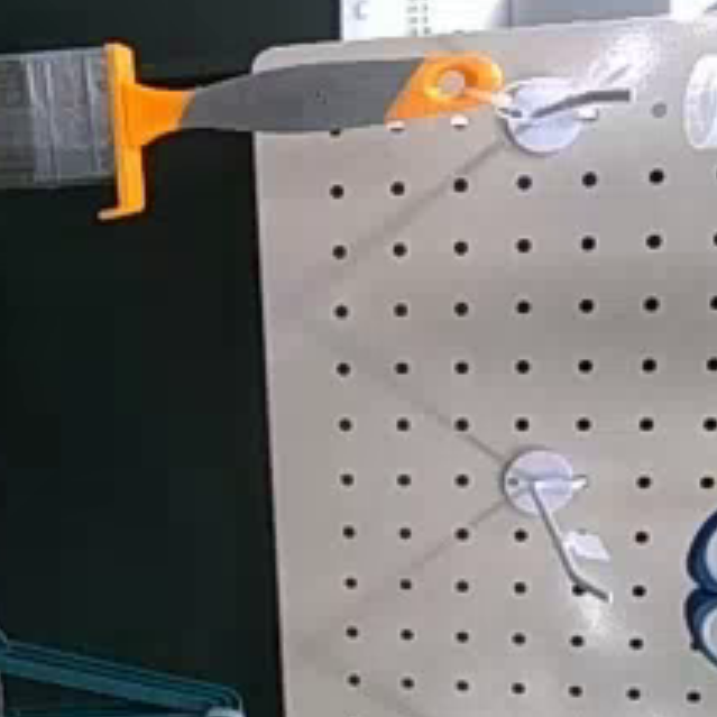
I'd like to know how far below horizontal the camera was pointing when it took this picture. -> 80 degrees
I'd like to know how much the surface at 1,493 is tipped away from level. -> 0 degrees
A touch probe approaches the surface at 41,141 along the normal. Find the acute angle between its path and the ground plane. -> 83 degrees
